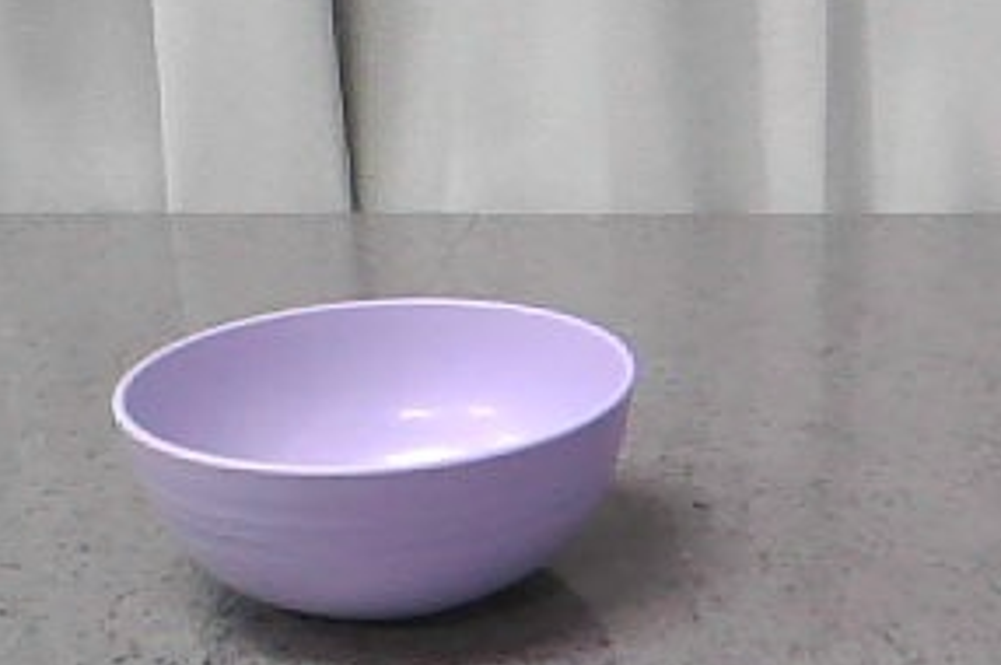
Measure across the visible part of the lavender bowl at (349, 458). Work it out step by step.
True size ≈ 11.5 cm
Edge pixels: (134, 458), (617, 458)
Apparent size = 617 - 134 = 483 px
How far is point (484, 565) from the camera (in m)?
0.41
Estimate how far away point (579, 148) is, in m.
0.85
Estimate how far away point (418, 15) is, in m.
0.85
